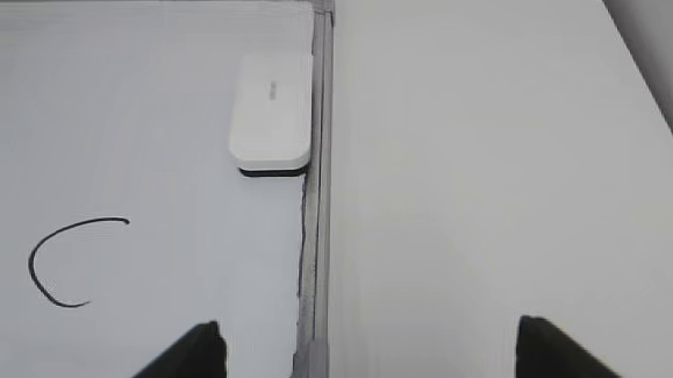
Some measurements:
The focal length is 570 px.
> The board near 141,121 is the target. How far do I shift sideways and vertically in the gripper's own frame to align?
left by 18.2 centimeters, down by 3.5 centimeters
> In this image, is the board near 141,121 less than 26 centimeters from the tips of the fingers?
no
